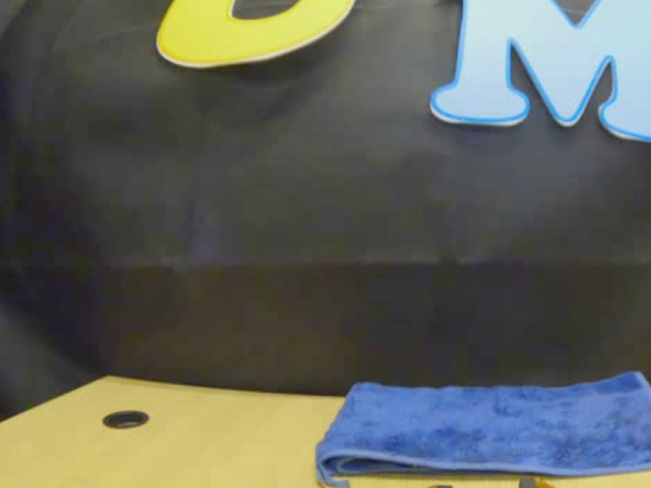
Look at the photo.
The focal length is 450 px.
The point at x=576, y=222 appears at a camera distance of 47.9 cm.
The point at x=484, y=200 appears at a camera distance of 50.2 cm.
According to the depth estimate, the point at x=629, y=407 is 32.4 cm from the camera.
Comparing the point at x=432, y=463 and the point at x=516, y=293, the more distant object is the point at x=516, y=293.
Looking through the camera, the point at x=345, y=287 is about 52.9 cm away.
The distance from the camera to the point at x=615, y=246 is 46.7 cm.
